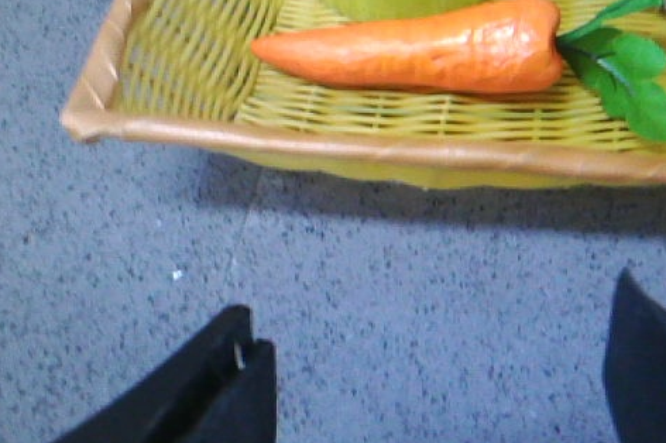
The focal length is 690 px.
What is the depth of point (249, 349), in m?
0.103
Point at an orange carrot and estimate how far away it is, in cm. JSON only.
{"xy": [490, 48], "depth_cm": 29.6}
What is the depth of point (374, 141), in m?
0.239
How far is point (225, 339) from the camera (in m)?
0.098
